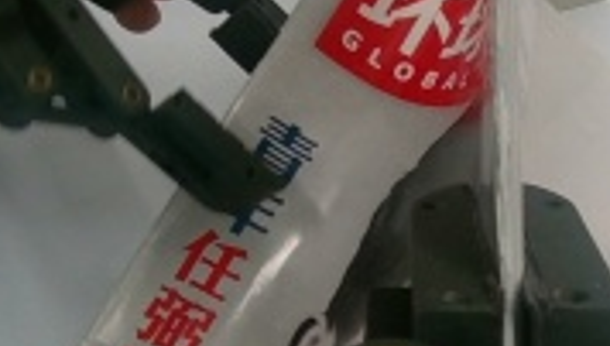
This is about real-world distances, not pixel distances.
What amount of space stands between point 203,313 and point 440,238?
0.126 meters

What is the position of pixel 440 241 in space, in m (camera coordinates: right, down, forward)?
(0.018, 0.009, 0.096)

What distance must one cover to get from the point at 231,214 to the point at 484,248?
0.128 metres

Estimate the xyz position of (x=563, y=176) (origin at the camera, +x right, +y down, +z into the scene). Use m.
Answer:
(0.113, 0.001, 0.313)

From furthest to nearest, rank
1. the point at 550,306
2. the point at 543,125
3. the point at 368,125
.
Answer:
1. the point at 543,125
2. the point at 368,125
3. the point at 550,306

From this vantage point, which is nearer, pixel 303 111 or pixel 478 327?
pixel 478 327

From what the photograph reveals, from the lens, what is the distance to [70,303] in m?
0.288

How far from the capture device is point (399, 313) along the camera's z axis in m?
0.091

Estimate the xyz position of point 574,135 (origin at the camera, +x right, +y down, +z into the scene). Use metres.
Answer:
(0.123, -0.017, 0.328)

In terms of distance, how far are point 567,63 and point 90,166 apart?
8.86 inches

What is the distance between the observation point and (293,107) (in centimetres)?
22.0

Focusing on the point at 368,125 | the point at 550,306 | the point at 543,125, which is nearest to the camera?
the point at 550,306

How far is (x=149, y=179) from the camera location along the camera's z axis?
32.3 centimetres

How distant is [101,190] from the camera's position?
32.0 cm

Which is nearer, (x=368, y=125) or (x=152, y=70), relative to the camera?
(x=368, y=125)

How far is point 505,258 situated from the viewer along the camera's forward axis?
0.287ft

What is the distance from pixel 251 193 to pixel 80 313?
0.110 metres

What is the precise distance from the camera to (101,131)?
20.3 cm

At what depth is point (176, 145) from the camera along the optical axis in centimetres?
20.4

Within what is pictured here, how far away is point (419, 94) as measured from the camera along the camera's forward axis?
21.2cm

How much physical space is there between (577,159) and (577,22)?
96 millimetres

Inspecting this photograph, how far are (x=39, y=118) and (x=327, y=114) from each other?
0.245 feet
